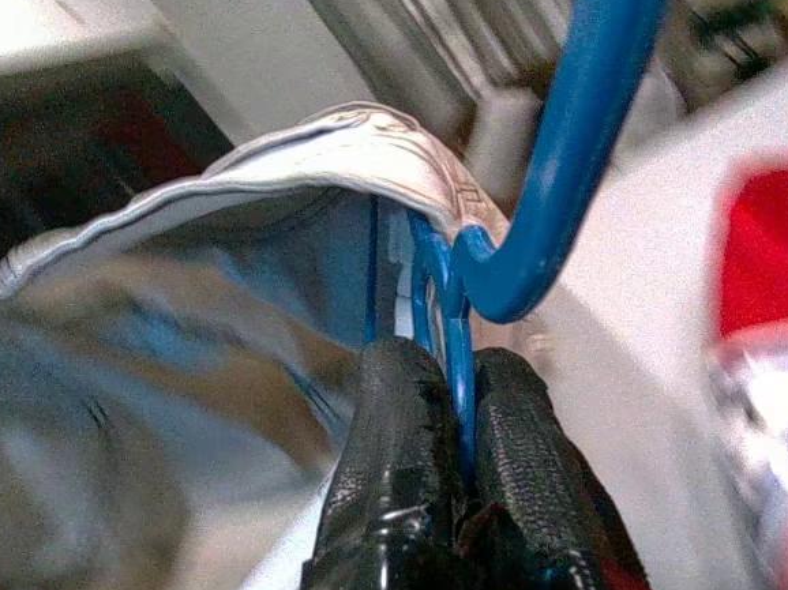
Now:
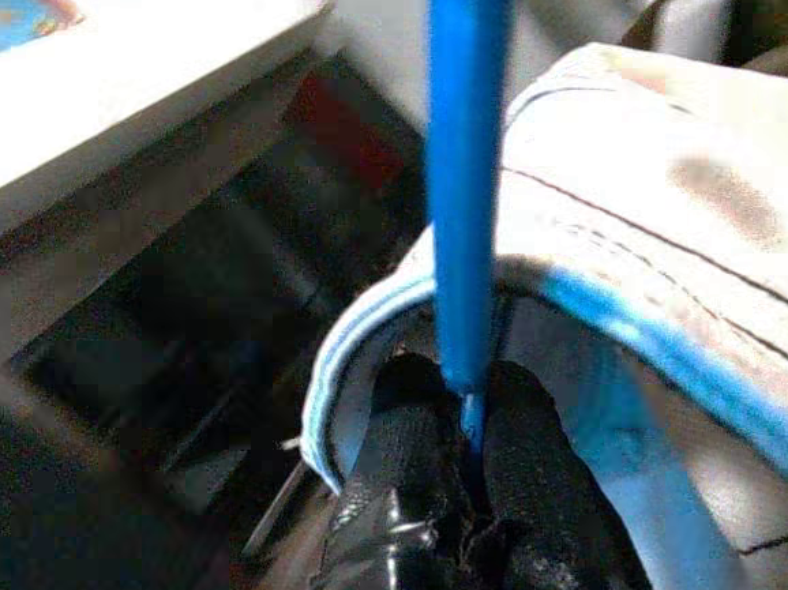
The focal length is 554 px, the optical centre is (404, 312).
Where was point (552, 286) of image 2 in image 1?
moved
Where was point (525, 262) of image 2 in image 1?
moved
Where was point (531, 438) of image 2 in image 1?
on the gripper
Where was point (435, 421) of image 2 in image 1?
on the gripper
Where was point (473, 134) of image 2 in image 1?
moved
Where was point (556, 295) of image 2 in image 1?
moved
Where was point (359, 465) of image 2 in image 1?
on the gripper
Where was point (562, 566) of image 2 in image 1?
on the gripper
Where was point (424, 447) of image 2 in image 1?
on the gripper
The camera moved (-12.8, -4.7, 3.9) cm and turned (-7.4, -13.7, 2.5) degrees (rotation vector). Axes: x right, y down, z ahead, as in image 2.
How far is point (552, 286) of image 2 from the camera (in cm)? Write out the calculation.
Match in image 1: it moved, so can't triangulate
Estimated depth ≈ 7.0 cm
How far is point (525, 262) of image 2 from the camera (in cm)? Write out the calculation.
Match in image 1: it moved, so can't triangulate
Estimated depth ≈ 7.2 cm
